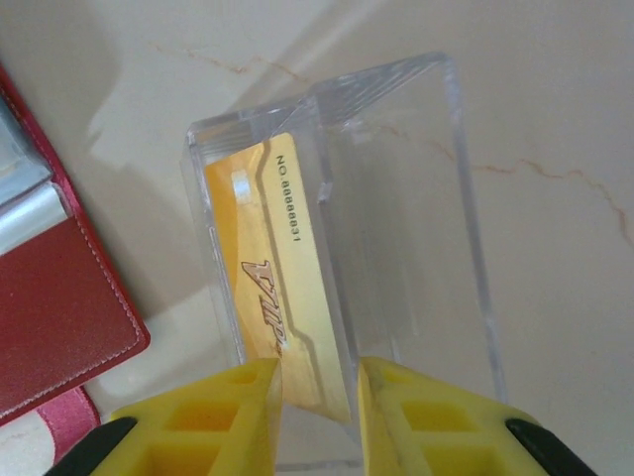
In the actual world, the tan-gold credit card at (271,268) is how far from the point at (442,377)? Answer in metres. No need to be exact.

0.09 metres

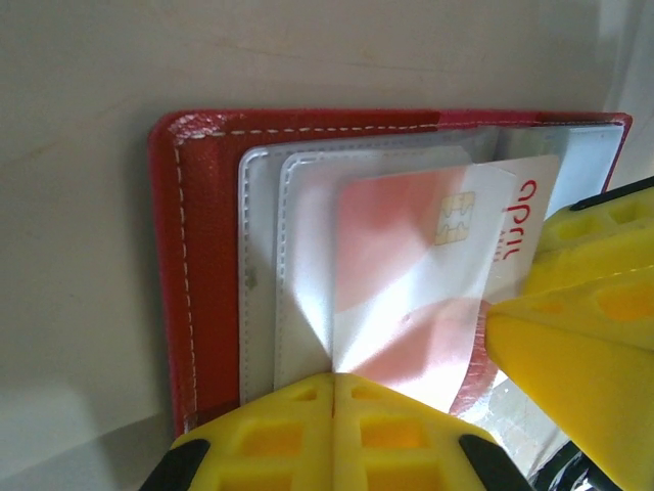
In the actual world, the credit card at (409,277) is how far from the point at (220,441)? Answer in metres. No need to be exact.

0.05 metres

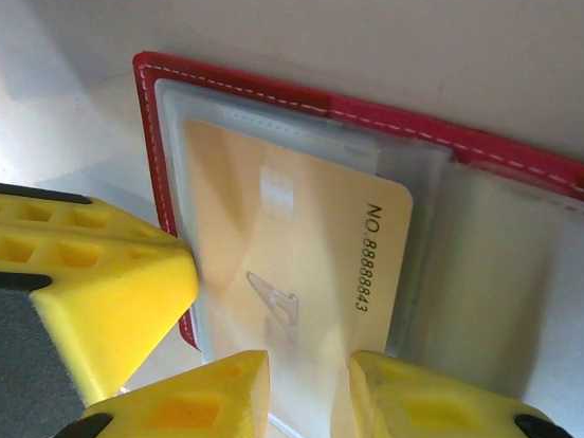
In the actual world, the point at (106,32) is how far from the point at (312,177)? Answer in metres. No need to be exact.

0.09 metres

